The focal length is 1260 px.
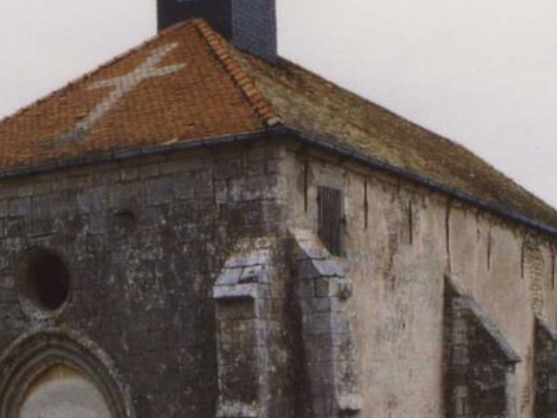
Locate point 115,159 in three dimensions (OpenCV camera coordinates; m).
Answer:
(-2.21, -0.68, 17.14)

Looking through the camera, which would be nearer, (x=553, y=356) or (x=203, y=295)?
(x=203, y=295)

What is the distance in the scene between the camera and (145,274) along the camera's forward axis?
16988 mm

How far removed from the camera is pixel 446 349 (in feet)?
66.5

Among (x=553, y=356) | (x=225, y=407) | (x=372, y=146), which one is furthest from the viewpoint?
(x=553, y=356)

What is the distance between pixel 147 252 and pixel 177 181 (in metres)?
1.04

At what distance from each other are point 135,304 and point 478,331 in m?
5.96

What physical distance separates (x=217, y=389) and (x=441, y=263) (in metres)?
5.82

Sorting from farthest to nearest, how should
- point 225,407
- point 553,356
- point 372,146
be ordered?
point 553,356 > point 372,146 > point 225,407

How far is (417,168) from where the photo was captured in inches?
790

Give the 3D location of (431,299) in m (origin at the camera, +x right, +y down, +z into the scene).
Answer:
(2.42, 1.43, 20.06)

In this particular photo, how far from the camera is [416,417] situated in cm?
1912

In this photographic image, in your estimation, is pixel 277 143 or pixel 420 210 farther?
pixel 420 210

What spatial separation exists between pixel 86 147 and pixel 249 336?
160 inches

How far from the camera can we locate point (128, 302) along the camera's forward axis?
1710 cm

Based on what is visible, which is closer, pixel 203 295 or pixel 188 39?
pixel 203 295

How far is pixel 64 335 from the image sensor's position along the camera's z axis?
57.4 feet

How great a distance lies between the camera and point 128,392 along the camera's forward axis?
16880mm

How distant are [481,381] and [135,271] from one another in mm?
6160

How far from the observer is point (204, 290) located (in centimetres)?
1652

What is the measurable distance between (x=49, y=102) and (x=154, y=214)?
4331mm

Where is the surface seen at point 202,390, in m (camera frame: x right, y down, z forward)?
(-1.00, 2.37, 16.39)

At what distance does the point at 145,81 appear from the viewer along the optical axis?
1940cm
